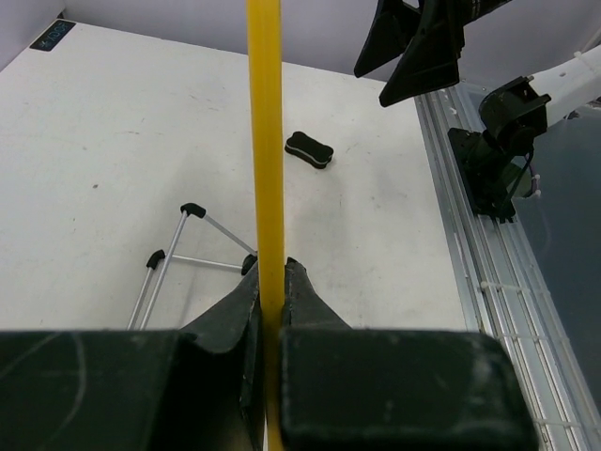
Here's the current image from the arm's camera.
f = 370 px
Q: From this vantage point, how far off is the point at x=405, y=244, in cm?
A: The point at x=405, y=244 sits about 50.4 cm away.
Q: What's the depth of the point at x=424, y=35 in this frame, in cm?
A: Depth: 34.4 cm.
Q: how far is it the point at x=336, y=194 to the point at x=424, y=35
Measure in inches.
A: Looks like 9.5 in.
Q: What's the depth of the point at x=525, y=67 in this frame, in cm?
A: Looks like 78.1 cm.
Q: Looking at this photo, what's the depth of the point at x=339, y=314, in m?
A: Somewhere near 0.423 m.
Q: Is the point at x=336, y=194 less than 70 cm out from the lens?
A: Yes.
